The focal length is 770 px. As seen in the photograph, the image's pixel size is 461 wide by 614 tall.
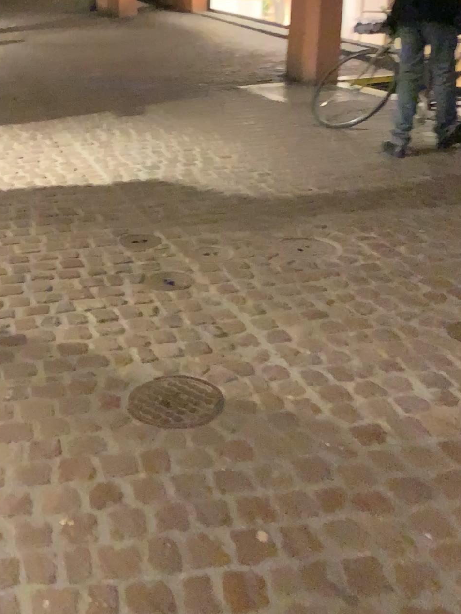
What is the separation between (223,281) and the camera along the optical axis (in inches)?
123

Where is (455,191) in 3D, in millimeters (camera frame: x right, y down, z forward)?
(1253, -648, 4346)

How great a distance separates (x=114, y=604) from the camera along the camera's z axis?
1627mm

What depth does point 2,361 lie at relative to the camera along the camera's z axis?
2.45m

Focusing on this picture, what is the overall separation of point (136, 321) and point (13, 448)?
82 centimetres

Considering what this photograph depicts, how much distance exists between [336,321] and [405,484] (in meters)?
0.91

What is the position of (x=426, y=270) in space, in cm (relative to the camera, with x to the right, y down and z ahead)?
(82, -15, 329)

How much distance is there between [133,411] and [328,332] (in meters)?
0.84

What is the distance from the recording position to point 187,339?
2.67m

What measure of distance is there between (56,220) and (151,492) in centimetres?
207

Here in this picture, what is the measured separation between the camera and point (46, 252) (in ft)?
10.9

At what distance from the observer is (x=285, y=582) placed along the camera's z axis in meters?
1.72

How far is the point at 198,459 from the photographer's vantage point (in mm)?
2081

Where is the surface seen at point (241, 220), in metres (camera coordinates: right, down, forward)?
(0.06, -0.43, 3.82)

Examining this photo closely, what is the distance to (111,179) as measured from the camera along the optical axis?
4.31 metres

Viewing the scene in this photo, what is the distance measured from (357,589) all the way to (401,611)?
10 cm

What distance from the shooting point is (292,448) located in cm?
215
